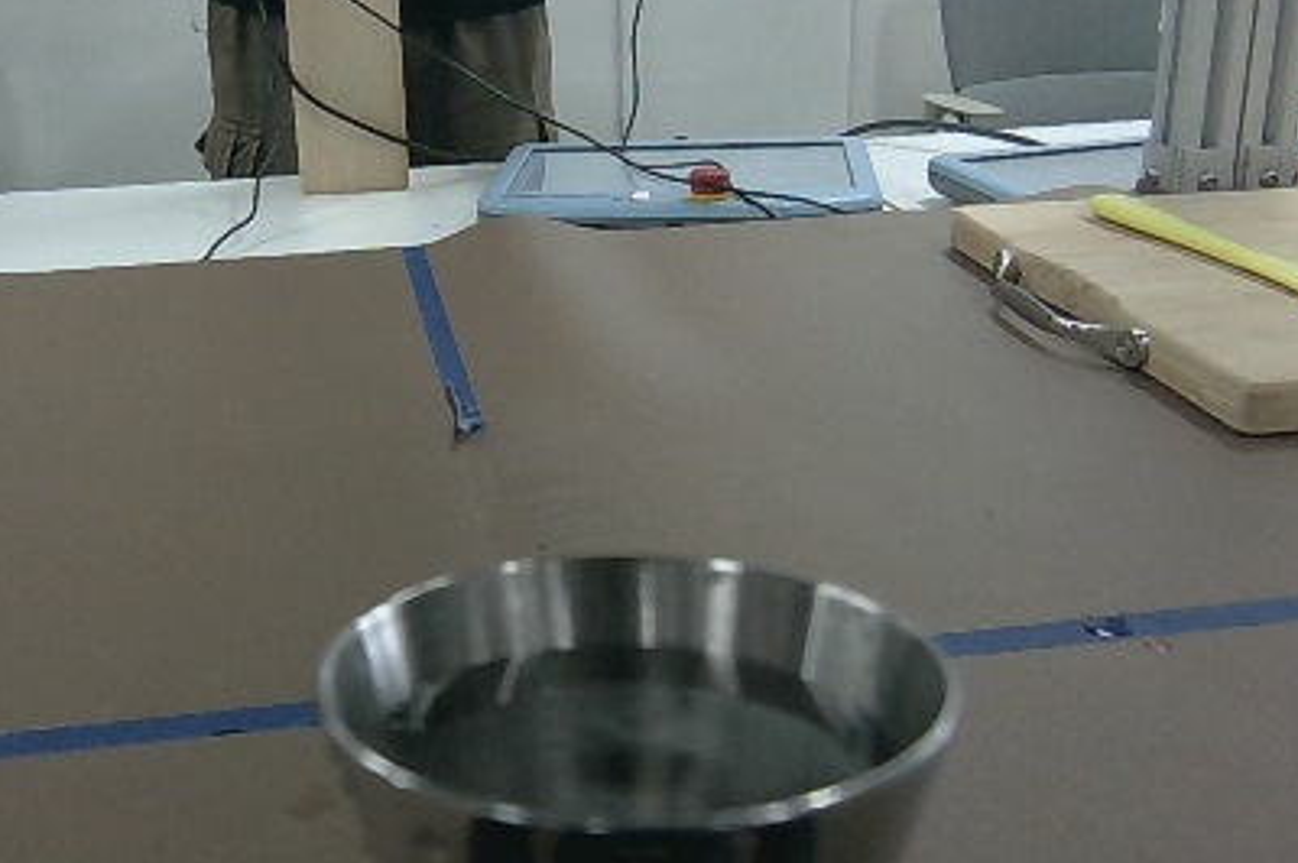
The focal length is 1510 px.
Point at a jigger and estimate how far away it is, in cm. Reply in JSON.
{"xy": [640, 777], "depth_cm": 20.4}
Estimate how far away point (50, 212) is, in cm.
128.6
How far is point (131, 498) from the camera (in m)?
0.451
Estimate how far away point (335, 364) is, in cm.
56.1
